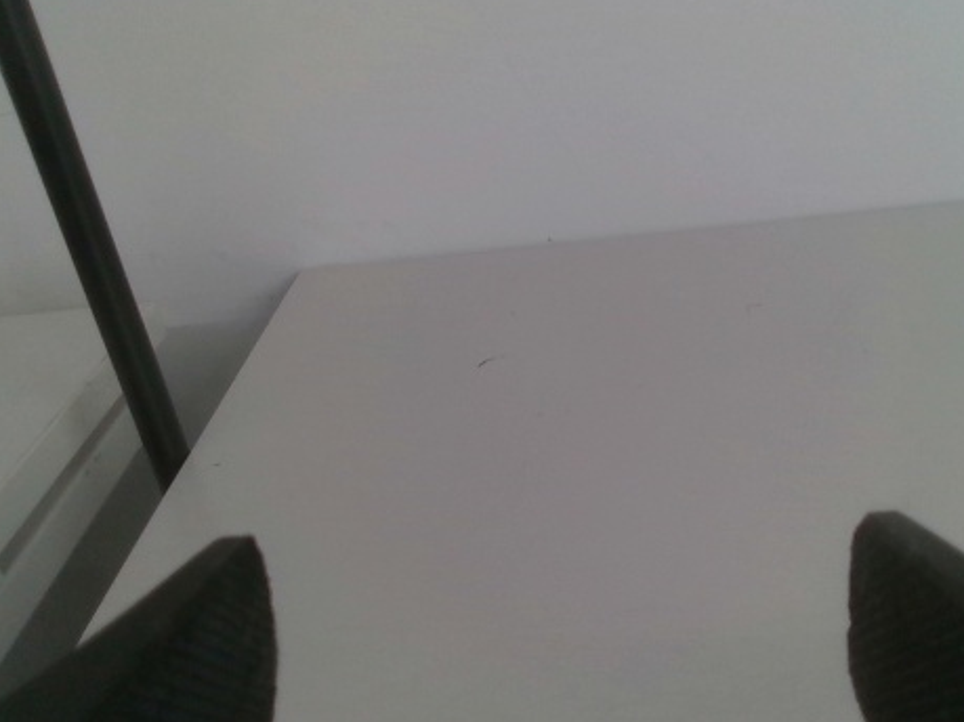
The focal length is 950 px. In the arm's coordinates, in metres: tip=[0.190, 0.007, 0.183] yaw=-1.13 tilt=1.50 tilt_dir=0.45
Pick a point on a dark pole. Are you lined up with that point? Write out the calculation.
Dark pole: pixel (76, 223)
Where the gripper would land, going straight down: below the picture
Error right in the picture ≈ -0.212 m
Error up in the picture ≈ 0.314 m
Picture right, in the arm's axes = (cos(yaw), sin(yaw)) = (cos(-1.13), sin(-1.13)) = (0.427, -0.904)
Picture up, in the arm's axes = (-sin(yaw), cos(yaw)) = (0.904, 0.427)
Move = error right * picture right + error up * picture up = -0.212 * (0.427, -0.904) + 0.314 * (0.904, 0.427) = (0.193, 0.326) m
Target = tip + move = (0.190, 0.007) + (0.193, 0.326) = (0.383, 0.333) m
Length of the move = sqrt(0.193^2 + 0.326^2) = 0.379 m
Lined up (within 0.02 m)? 0.379 >= 0.02, so no
